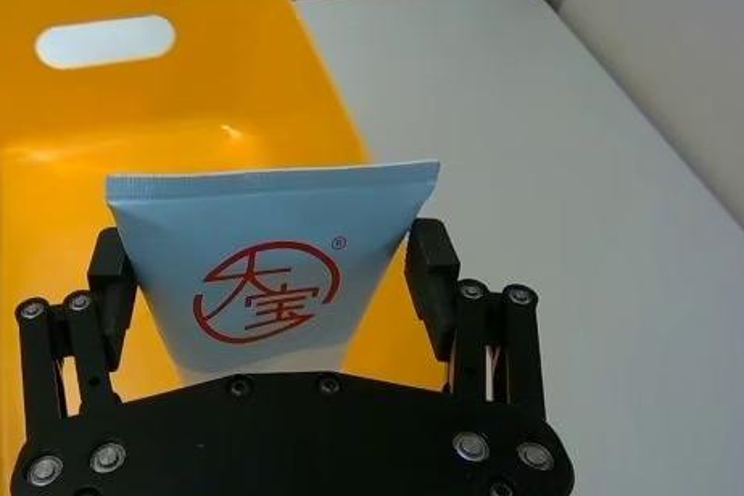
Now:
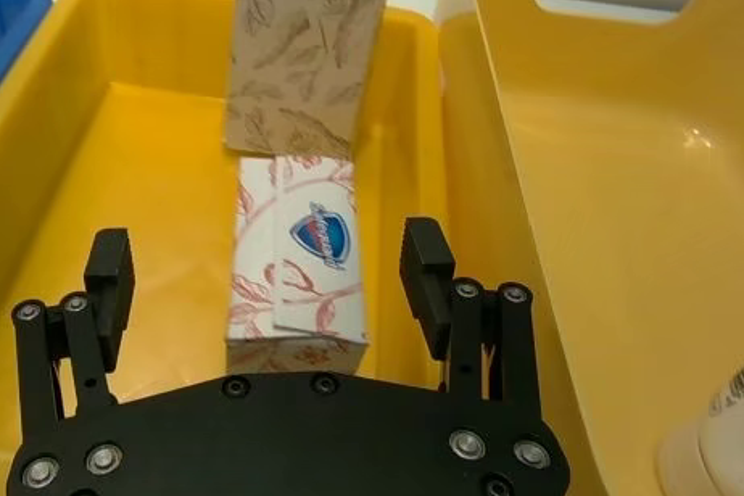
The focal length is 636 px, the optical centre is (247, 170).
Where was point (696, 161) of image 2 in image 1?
[231, 157]
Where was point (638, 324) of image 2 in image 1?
[158, 330]
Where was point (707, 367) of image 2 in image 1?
hidden
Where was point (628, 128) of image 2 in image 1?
[177, 140]
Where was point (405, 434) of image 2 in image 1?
on the gripper
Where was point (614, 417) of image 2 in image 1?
hidden
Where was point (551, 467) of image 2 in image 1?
on the gripper
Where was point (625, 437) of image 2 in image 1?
hidden
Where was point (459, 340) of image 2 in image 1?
on the gripper
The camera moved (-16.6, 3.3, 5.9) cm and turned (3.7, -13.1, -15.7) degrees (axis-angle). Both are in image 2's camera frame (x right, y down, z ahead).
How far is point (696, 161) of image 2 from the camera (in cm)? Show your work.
Same point in image 1: (231, 157)
Lens distortion: small
Corrected for the turn = (231, 157) rotated by (-3.7, 13.1, 15.7) degrees = (375, 214)
Shift in x = 375 − 696 = -321 px
Pixels from centre = 375 − 247 = 128 px
Depth = (focal length × move right − pixels from centre × move ahead) ÷ shift = (636 × (-16.6) − 128 × 5.9) ÷ (-321) = (-10557.6 − 755.2) ÷ (-321) = -11312.8 ÷ (-321) = 35.2 cm
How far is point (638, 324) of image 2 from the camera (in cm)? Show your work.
Same point in image 1: (158, 330)
Lens distortion: small
Corrected for the turn = (158, 330) rotated by (-3.7, 13.1, 15.7) degrees = (256, 361)
Shift in x = 256 − 638 = -382 px
Pixels from centre = 256 − 247 = 9 px
Depth = (focal length × move right − pixels from centre × move ahead) ÷ shift = (636 × (-16.6) − 9 × 5.9) ÷ (-382) = (-10557.6 − 53.1) ÷ (-382) = -10610.7 ÷ (-382) = 27.8 cm
